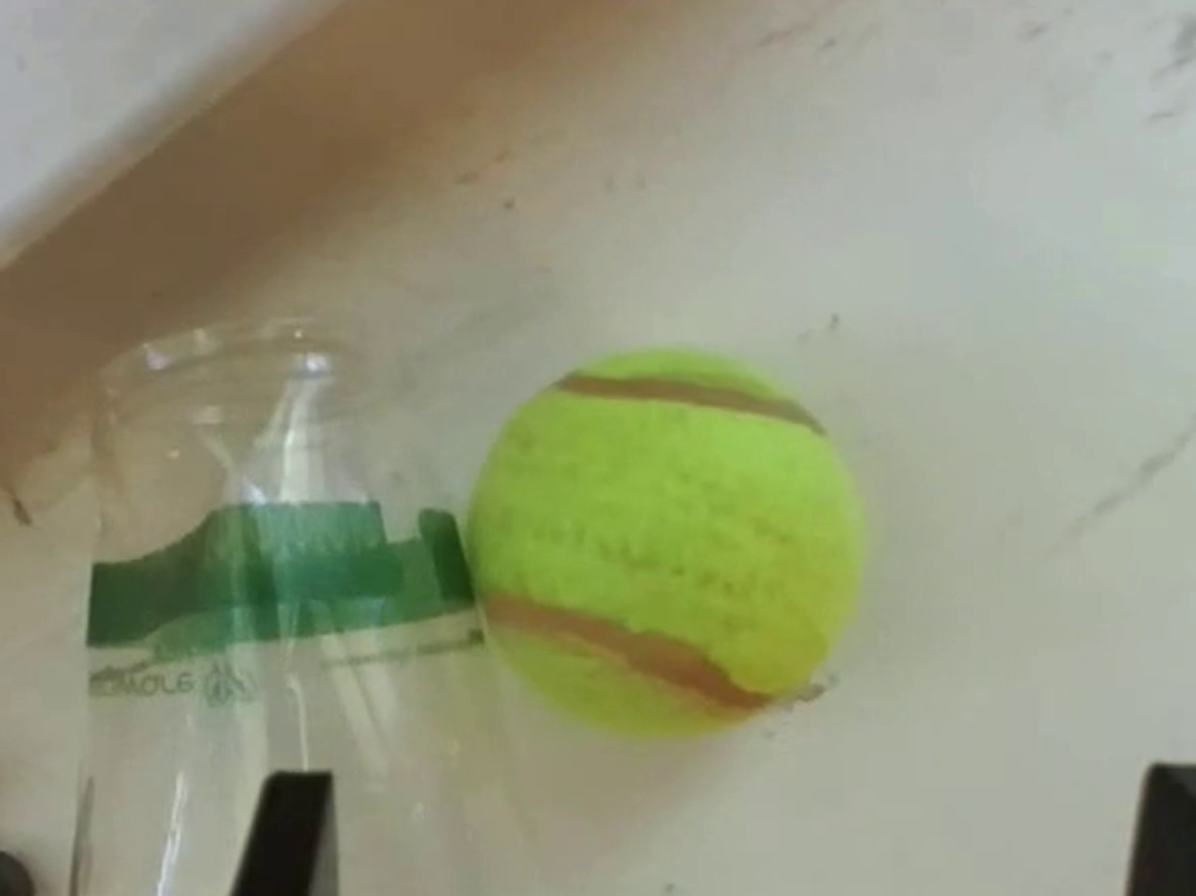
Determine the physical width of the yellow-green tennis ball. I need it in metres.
roughly 0.058 m

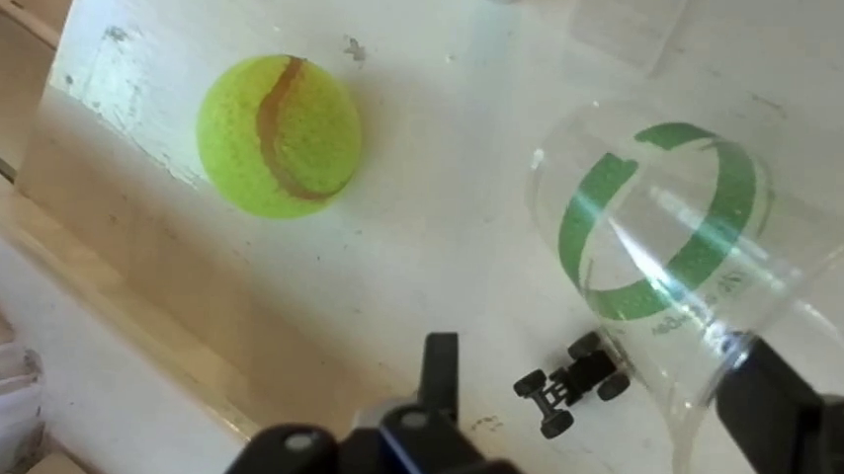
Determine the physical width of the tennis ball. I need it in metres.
roughly 0.061 m

